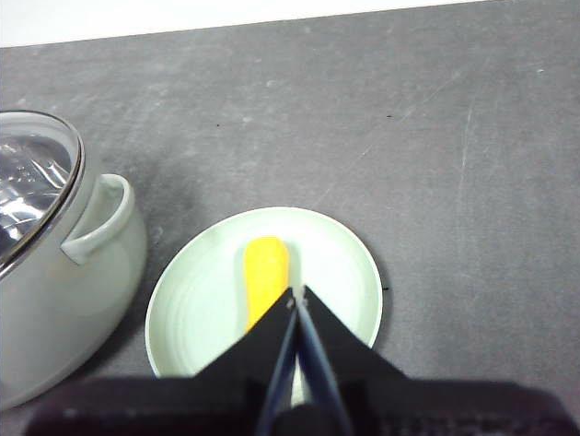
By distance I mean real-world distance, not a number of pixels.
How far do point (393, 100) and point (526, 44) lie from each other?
0.207 metres

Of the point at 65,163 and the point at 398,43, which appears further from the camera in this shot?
the point at 398,43

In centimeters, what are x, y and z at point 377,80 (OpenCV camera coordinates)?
(11.8, -18.7, 56.3)

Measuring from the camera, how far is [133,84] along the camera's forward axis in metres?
0.669

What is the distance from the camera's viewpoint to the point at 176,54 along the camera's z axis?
71.0 centimetres

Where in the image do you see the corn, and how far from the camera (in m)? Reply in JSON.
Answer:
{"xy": [265, 278], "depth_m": 0.343}

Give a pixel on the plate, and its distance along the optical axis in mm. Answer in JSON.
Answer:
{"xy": [342, 265], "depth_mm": 375}

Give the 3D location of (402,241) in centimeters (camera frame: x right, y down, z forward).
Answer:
(10.6, 2.3, 39.0)

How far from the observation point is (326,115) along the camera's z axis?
0.533m

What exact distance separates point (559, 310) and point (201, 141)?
0.430m

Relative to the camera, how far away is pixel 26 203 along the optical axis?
0.439m

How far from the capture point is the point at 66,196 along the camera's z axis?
30.1 cm

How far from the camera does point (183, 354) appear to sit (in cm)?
34.8

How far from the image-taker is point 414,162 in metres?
0.453

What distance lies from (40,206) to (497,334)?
0.449m

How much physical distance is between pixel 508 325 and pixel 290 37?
0.552m

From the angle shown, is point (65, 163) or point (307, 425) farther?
point (65, 163)

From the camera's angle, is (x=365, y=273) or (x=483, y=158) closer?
(x=365, y=273)

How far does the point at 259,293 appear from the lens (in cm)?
33.6
